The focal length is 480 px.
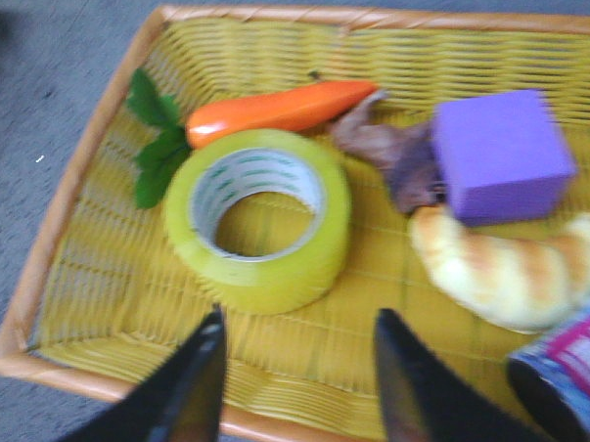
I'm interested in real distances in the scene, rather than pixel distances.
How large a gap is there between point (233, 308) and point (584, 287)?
0.646 ft

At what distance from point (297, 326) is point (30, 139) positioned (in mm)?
283

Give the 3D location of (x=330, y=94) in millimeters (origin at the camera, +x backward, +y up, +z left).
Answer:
(-341, 91, -25)

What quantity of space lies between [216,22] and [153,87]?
0.07 meters

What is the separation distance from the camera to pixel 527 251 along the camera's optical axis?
0.854 feet

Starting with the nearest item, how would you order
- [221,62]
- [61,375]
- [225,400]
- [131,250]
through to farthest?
[225,400] < [61,375] < [131,250] < [221,62]

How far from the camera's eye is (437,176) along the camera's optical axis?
305mm

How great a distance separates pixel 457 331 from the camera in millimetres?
282

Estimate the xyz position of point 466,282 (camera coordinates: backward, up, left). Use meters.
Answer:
(-0.267, -0.034, -0.095)

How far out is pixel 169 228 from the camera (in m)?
0.28

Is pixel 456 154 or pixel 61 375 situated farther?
pixel 456 154

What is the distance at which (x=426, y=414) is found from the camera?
0.239 ft

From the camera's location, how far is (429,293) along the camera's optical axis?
29.6 centimetres

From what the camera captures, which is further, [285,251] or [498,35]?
[498,35]

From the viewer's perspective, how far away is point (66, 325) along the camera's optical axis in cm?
27.3

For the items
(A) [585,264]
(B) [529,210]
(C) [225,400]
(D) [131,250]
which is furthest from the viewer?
(D) [131,250]

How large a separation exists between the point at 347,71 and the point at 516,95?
124 millimetres

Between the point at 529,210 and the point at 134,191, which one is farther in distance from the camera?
the point at 134,191

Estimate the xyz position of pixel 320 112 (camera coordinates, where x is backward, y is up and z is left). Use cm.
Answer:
(-34.2, 7.8, -1.8)

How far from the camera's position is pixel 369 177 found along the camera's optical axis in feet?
1.13

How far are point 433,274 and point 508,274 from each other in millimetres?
42

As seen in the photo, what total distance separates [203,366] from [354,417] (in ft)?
0.53

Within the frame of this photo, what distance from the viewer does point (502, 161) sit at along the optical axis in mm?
270
